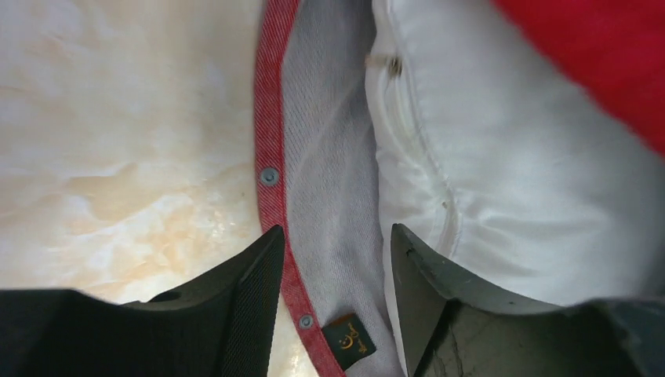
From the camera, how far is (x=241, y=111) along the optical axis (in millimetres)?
199

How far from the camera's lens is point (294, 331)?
28.8 centimetres

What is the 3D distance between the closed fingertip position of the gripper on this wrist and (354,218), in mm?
141

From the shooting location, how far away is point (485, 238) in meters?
0.230

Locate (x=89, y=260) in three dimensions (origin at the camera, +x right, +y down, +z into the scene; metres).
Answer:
(-0.129, 0.037, 0.174)

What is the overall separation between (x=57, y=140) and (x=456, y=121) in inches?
8.22

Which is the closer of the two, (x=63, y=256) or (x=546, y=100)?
(x=63, y=256)

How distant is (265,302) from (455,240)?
0.521 ft

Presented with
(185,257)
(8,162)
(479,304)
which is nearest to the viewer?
(479,304)

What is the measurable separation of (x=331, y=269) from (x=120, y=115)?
0.639 ft

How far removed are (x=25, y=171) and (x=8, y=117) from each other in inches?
0.93

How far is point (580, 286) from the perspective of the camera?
0.237 metres

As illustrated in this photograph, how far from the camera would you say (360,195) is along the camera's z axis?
28.6 cm

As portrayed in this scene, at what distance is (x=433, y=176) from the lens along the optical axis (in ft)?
0.723

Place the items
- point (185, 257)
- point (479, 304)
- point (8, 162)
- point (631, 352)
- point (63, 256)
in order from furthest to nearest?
point (185, 257), point (63, 256), point (8, 162), point (479, 304), point (631, 352)

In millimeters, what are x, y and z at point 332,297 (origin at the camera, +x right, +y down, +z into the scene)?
(-6, 98, 304)

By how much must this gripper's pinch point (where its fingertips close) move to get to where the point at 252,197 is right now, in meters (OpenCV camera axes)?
(-0.056, -0.013, 0.072)

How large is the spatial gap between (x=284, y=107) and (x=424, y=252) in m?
0.142

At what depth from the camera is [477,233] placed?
9.04 inches

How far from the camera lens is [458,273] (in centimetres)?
9.1

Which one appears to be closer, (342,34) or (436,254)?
(436,254)

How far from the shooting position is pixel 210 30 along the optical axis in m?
0.174

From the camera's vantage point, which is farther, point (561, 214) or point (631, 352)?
point (561, 214)

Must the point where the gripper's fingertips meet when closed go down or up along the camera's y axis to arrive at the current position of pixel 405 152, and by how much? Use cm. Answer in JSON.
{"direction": "up", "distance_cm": 4.2}

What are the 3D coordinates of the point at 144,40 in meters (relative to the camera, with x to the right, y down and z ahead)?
(-0.091, -0.070, 0.158)

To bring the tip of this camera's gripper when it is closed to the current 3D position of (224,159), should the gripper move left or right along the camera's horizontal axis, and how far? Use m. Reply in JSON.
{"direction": "left", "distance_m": 0.068}

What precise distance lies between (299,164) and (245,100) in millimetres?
59
